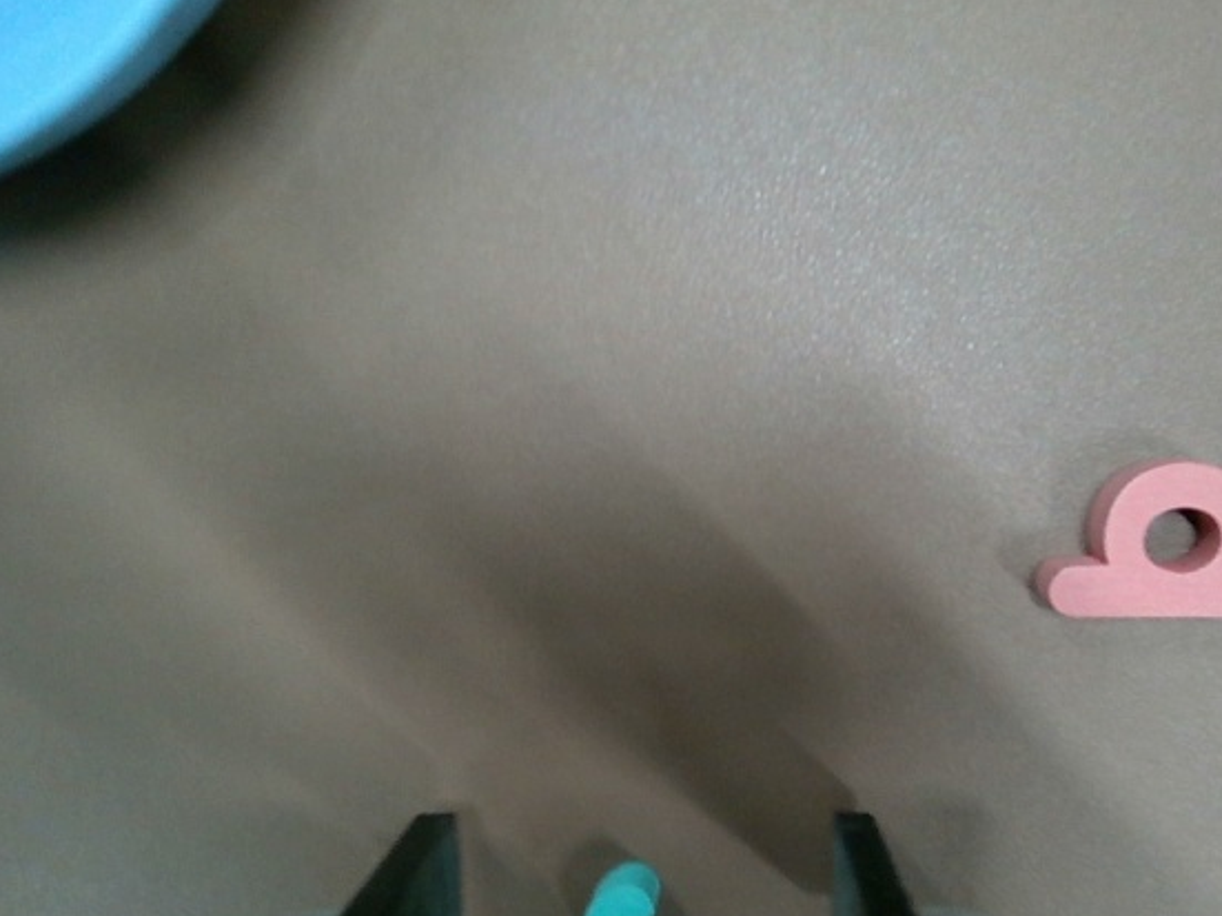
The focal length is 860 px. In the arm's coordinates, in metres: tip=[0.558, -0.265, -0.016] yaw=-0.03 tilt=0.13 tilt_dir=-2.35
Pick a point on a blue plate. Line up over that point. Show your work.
Blue plate: at (67, 47)
Where the gripper would land: (644, 849)
Error right in the picture ≈ -0.072 m
Error up in the picture ≈ 0.136 m
Picture right, in the arm's axes = (cos(yaw), sin(yaw)) = (cos(-0.03), sin(-0.03)) = (1.000, -0.030)
Picture up, in the arm's axes = (-sin(yaw), cos(yaw)) = (0.030, 1.000)
Move = error right * picture right + error up * picture up = -0.072 * (1.000, -0.030) + 0.136 * (0.030, 1.000) = (-0.068, 0.138) m
New position = tip + move = (0.558, -0.265) + (-0.068, 0.138) = (0.490, -0.127) m
Distance to move = sqrt((-0.068)^2 + 0.138^2) = 0.154 m
Lined up before moving (within 0.02 m)? 0.154 >= 0.02, so no
